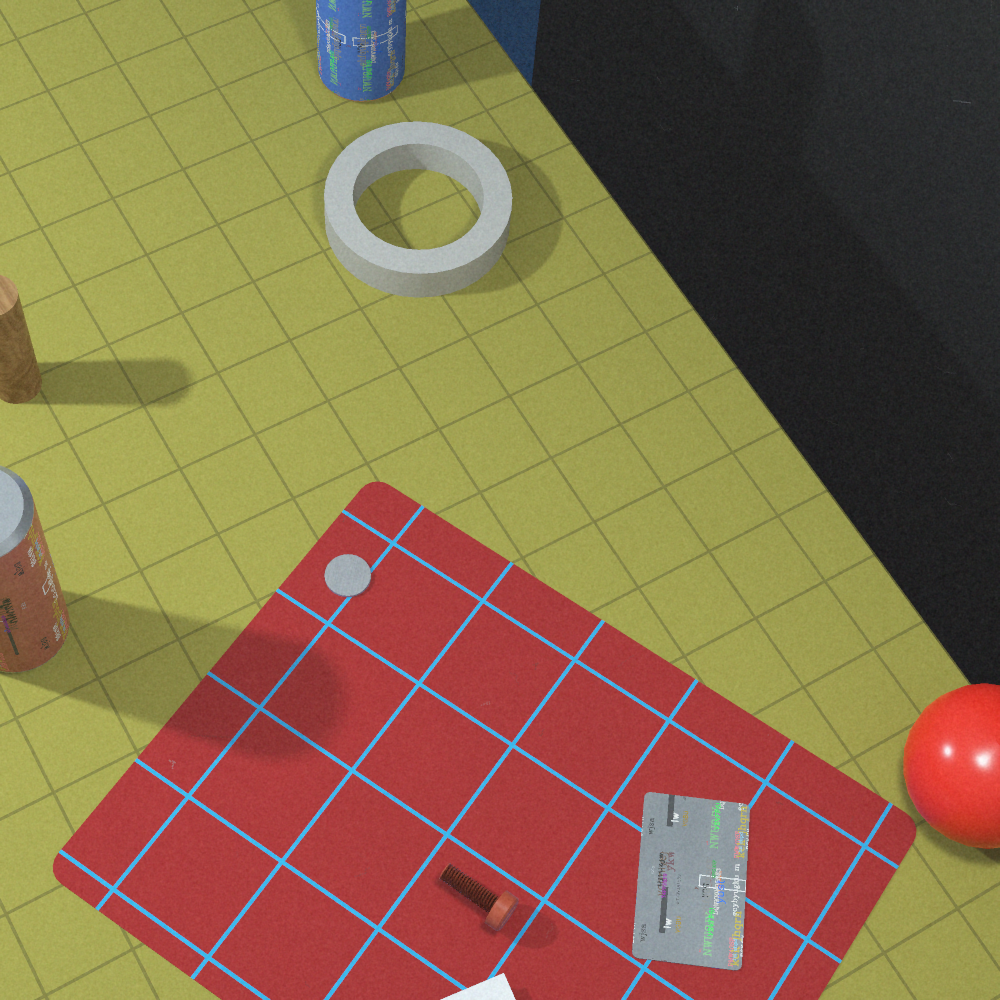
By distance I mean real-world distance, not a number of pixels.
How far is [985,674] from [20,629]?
0.810 m

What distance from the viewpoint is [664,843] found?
100.3cm

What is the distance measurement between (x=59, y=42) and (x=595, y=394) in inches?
15.92

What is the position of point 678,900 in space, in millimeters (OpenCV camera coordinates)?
(88, 198, 989)

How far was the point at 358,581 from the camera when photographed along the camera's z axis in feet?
3.480

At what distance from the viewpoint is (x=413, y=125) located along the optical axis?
1.180 m

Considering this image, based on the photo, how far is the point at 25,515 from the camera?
36.31 inches

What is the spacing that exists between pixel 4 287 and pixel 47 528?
0.130 meters

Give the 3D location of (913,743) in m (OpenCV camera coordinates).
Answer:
(0.204, 0.120, 0.986)

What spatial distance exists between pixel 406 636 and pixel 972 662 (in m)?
0.632

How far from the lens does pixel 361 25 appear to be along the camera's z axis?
115.2cm

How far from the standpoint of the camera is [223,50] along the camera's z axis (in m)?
1.230

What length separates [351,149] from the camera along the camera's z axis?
1.169 metres

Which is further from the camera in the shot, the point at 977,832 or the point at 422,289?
the point at 422,289

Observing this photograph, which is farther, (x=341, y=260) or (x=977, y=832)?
(x=341, y=260)

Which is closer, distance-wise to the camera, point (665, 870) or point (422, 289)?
point (665, 870)

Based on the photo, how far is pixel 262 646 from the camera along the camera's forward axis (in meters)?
1.042
